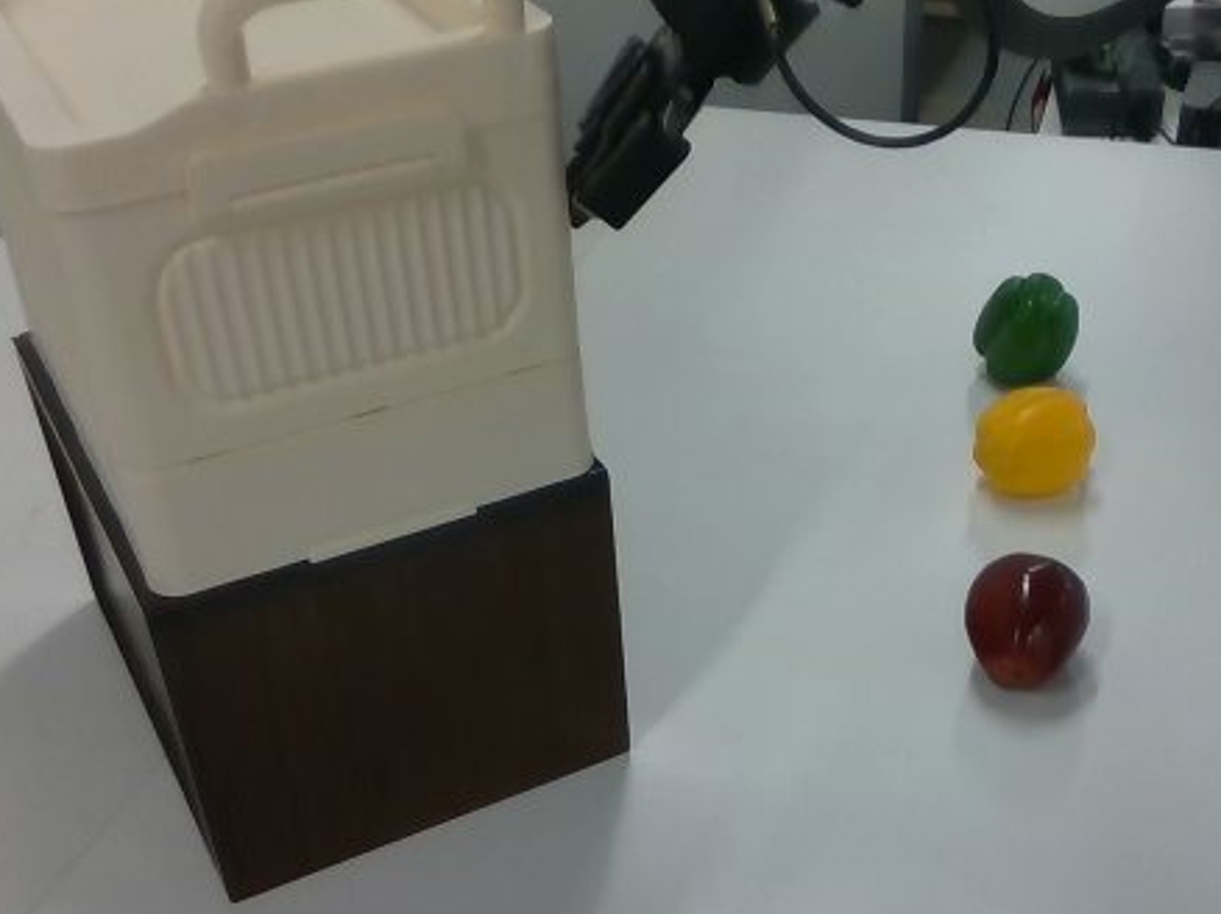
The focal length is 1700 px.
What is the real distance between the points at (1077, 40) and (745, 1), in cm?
17.0
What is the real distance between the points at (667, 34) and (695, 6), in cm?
5.6
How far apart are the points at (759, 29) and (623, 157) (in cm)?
9.1
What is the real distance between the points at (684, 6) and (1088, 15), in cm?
20.6
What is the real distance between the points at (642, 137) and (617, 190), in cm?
4.6
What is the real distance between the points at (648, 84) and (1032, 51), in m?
0.20
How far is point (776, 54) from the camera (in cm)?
84.9
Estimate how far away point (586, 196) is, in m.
0.90
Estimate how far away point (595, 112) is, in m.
0.92
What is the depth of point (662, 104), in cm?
84.7
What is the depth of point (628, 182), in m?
0.87
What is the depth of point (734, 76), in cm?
84.7
